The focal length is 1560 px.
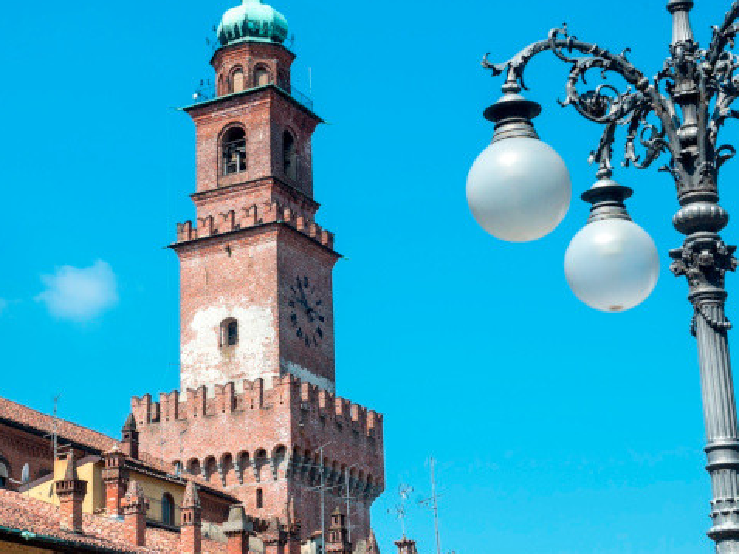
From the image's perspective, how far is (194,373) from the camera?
54.6 m

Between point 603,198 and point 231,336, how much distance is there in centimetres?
4600

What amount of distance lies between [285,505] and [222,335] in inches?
274

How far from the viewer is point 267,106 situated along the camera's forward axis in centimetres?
5620

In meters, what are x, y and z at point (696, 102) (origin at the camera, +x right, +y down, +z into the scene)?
(1.73, -0.93, 8.46)

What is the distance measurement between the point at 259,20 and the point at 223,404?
15.1m

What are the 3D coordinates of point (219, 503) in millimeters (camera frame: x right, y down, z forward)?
(-4468, 6759, 46162)

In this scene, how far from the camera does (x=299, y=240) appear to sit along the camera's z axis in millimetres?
55459

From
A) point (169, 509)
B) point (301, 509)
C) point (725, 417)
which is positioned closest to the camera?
point (725, 417)

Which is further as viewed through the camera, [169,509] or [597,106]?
[169,509]

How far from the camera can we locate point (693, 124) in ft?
27.5

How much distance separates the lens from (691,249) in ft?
26.9

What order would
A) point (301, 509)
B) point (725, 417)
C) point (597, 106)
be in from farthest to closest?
point (301, 509) → point (597, 106) → point (725, 417)

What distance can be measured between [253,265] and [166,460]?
7.39m

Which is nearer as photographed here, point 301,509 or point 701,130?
point 701,130

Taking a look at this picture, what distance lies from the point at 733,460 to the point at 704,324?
75 cm

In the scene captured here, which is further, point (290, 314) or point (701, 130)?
point (290, 314)

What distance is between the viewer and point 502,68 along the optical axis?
889 centimetres

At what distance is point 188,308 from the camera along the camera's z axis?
55308 millimetres

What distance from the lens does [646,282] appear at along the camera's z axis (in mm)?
8215

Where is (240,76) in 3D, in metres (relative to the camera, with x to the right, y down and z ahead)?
(-4.75, -7.42, 57.44)

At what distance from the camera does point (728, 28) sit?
346 inches

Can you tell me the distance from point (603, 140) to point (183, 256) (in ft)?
155
